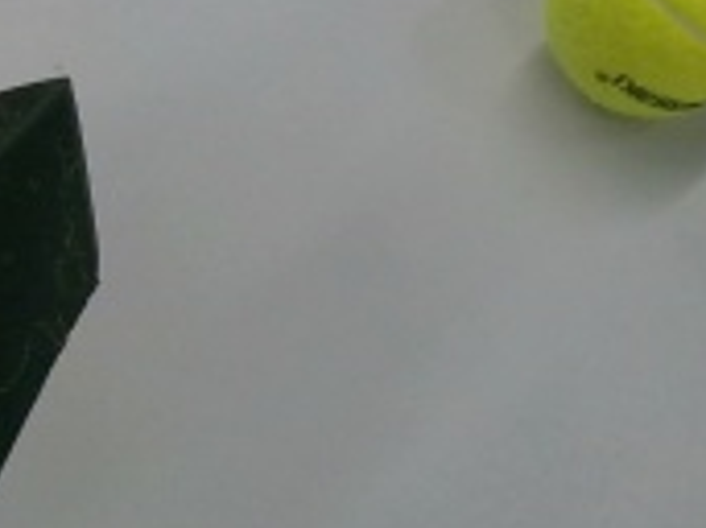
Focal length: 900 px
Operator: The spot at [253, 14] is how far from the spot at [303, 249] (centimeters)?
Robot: About 9 centimeters.
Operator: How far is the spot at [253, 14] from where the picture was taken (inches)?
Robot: About 11 inches.
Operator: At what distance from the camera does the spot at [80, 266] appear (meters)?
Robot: About 0.10 meters.
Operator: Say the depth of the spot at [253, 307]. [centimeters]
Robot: About 24 centimeters.
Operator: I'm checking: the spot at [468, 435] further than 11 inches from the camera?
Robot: No.
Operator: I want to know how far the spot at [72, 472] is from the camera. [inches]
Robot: About 8 inches.
